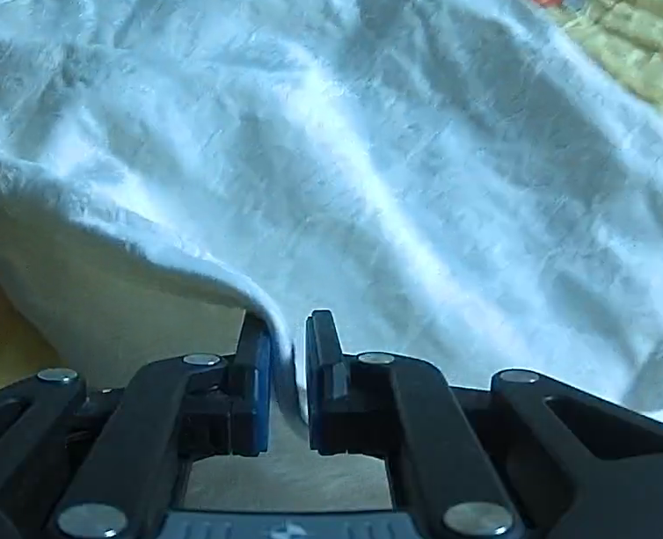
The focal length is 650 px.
Less than 3.9 in between the lens and the surface at (199,195)?
Options: No | Yes
Answer: No
Less than 4.3 in between the lens and the surface at (348,21)?
Options: No | Yes
Answer: No
Less than 7 in between the lens and the surface at (152,113)?
Options: No | Yes
Answer: No
Less than 4 in between the lens and the surface at (570,262)?
Options: Yes | No
Answer: No
Less than 4 in between the lens and the surface at (117,315)?
Options: No | Yes
Answer: No
Less than 10 in between the lens and the surface at (1,332)?
Options: No | Yes
Answer: Yes
what is distance of the surface at (521,205) to the camera
Options: 1.4 in | 4.7 in | 8.5 in | 2.6 in
Answer: 8.5 in
The surface at (348,21) to the surface at (117,315), how far?
Options: 11.5 in | 7.0 in
Answer: 7.0 in
